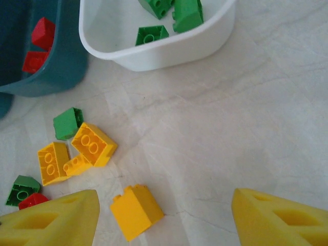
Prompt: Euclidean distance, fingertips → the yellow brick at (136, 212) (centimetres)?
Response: Around 11.0 centimetres.

